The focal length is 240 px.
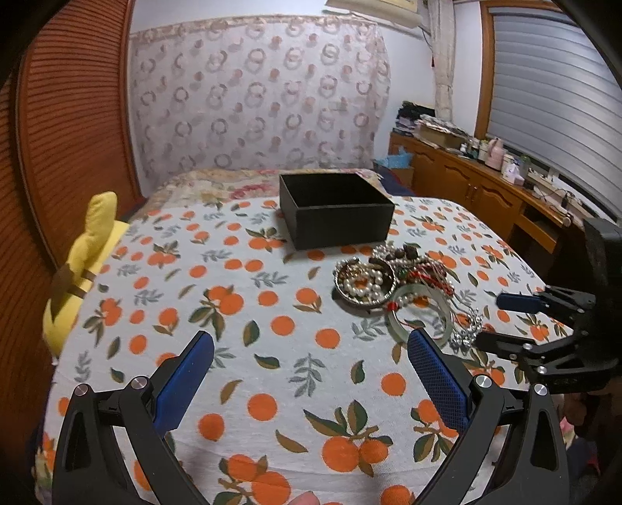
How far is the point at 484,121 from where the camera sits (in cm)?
133.9

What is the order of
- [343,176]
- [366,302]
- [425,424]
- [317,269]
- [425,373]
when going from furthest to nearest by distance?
[343,176]
[317,269]
[366,302]
[425,424]
[425,373]

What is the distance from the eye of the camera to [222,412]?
0.452ft

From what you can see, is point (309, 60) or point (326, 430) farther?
point (309, 60)

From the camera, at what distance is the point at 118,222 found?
1.553 ft

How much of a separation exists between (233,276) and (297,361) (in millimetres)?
122

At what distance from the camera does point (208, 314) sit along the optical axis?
20.7 cm

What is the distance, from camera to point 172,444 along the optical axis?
0.108 m

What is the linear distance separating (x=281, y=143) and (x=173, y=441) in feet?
7.212

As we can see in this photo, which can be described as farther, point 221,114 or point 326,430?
point 221,114

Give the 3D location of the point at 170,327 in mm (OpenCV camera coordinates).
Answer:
(-131, 58, 189)

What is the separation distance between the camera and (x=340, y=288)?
244 mm

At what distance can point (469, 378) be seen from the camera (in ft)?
0.213

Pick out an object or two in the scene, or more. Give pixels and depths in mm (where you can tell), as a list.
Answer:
- metal bangle (364, 284)
- wooden wardrobe (58, 155)
- yellow plush toy (82, 268)
- open black box (334, 210): 266 mm

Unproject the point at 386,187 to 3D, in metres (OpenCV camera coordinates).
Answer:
(0.438, -0.451, 1.296)

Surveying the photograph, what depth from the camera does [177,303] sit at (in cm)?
21.2

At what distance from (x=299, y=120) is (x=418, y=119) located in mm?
1055

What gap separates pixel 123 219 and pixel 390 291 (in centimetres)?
111.7
